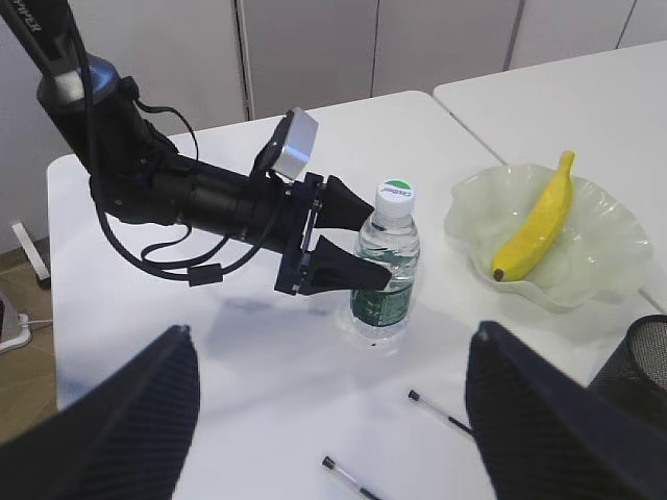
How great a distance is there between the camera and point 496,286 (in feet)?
1.86

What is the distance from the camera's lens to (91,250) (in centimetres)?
61.7

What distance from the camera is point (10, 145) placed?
4.436 feet

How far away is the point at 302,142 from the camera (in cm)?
40.2

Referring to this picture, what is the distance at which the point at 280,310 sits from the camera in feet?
1.80

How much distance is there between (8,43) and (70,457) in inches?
55.87

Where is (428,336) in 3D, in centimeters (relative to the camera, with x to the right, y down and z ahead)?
(9.6, 11.0, 52.8)

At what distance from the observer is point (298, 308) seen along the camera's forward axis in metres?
0.55

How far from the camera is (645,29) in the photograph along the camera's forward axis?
51.36 inches

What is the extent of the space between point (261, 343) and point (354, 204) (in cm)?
17.8

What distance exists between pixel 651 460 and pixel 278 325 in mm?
486

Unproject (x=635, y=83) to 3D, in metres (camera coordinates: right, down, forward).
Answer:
(0.535, -0.262, 0.921)

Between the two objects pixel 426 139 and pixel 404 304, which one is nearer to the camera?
pixel 404 304

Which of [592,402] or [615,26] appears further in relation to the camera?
[615,26]

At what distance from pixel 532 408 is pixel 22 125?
1.53 metres

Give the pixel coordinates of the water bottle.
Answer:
(388, 266)

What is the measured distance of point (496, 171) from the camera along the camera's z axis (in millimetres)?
644
